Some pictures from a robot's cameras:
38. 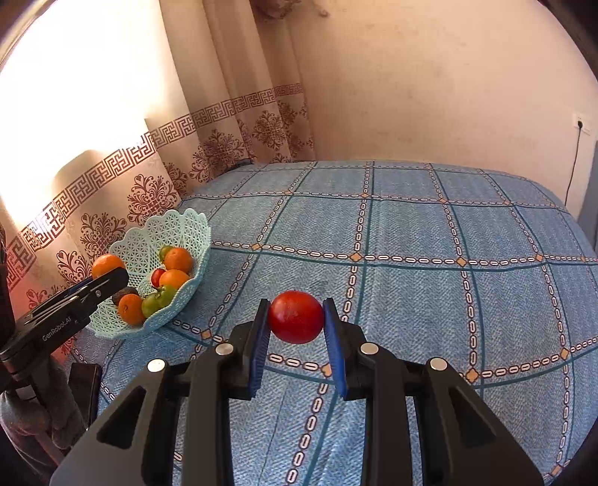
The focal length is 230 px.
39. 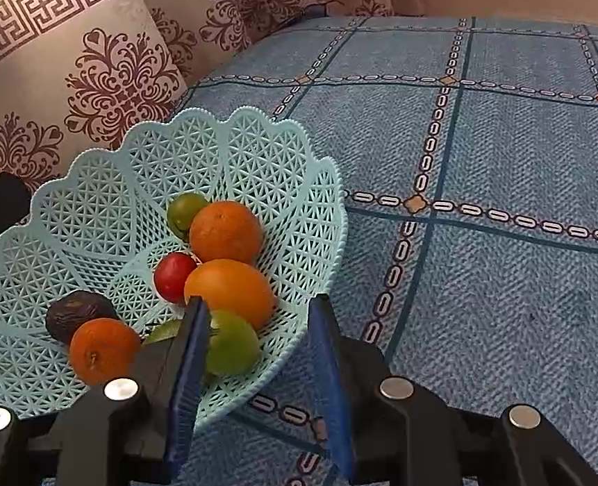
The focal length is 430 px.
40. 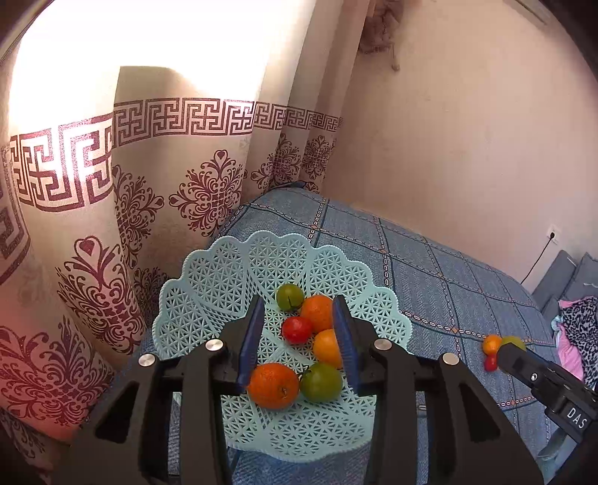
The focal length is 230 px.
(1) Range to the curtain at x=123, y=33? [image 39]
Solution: Maybe 32.5 cm.
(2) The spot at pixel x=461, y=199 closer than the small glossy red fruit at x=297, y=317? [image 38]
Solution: nope
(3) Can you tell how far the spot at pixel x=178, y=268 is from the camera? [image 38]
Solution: Depth: 26.3 cm.
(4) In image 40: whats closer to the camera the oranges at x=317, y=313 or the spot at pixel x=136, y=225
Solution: Going with the oranges at x=317, y=313.
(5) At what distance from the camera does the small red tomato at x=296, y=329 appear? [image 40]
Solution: That's 19.3 cm.
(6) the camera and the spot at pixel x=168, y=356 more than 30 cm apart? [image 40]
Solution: nope
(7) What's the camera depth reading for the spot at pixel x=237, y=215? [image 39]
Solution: It's 22.2 cm away.
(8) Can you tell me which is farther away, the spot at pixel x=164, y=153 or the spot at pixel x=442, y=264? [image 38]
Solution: The spot at pixel x=164, y=153, by depth.
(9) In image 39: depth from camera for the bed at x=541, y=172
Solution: Roughly 22.4 cm.
